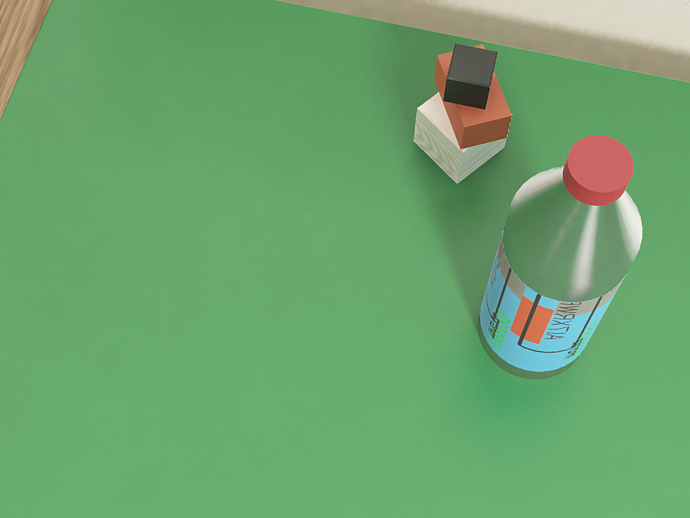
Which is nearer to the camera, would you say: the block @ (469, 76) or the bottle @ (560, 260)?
bottle

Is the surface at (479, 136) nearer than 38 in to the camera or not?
Yes

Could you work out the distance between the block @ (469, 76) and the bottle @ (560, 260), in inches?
6.4

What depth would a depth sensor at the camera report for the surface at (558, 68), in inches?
30.5

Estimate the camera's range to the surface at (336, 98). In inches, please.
30.1

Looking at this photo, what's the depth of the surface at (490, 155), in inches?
29.2

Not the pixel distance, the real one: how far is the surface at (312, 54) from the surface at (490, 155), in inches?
5.8

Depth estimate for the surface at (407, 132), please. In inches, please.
29.7

